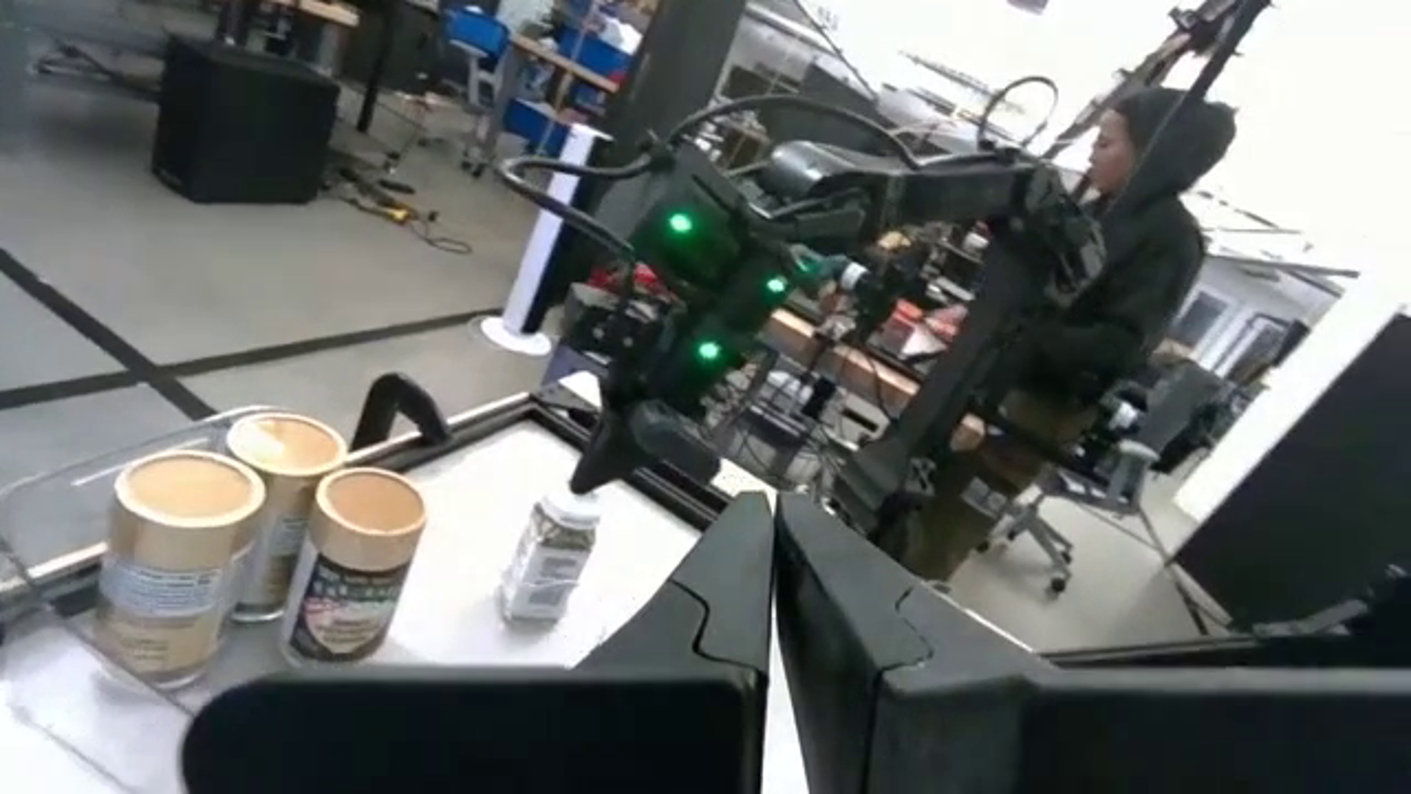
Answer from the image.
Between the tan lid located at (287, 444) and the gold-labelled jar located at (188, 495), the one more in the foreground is the gold-labelled jar.
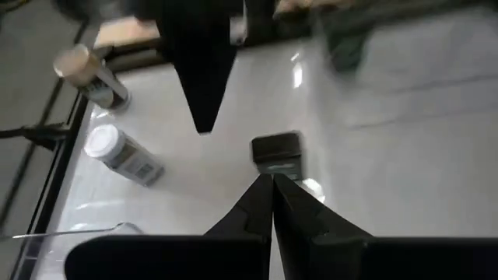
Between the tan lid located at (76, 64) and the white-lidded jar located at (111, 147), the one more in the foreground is the white-lidded jar.
